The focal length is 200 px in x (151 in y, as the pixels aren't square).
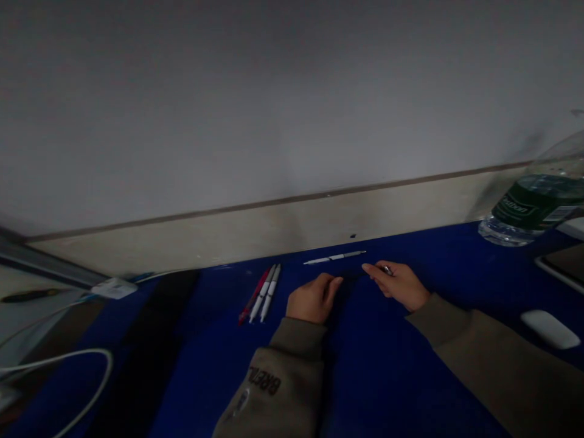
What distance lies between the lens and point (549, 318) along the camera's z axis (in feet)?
0.710

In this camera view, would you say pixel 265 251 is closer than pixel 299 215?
No

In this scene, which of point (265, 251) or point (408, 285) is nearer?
point (408, 285)

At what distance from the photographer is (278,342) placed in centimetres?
28.9

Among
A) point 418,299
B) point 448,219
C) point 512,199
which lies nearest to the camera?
point 418,299

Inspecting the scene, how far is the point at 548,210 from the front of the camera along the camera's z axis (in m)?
0.247

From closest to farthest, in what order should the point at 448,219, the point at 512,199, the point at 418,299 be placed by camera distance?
the point at 418,299 < the point at 512,199 < the point at 448,219

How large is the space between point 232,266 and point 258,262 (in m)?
0.062

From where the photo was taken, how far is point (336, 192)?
370 millimetres

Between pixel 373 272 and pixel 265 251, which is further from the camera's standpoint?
pixel 265 251

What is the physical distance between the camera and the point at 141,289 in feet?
1.719

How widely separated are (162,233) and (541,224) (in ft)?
2.358

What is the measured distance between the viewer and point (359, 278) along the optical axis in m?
0.372

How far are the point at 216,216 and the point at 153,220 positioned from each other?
0.377 ft

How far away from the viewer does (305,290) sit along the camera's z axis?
31.7cm

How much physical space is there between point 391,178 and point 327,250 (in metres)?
0.255

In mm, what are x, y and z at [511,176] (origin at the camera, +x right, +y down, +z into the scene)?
(454, -120, 325)

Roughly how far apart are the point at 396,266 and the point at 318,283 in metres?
0.142

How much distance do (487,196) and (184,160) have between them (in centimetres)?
63.6

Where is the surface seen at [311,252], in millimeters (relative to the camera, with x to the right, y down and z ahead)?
(50, 107, 472)

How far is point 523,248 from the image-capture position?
1.191ft

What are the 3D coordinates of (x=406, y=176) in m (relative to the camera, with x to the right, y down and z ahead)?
(0.219, -0.109, 0.343)

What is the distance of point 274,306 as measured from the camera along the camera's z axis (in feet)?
1.249
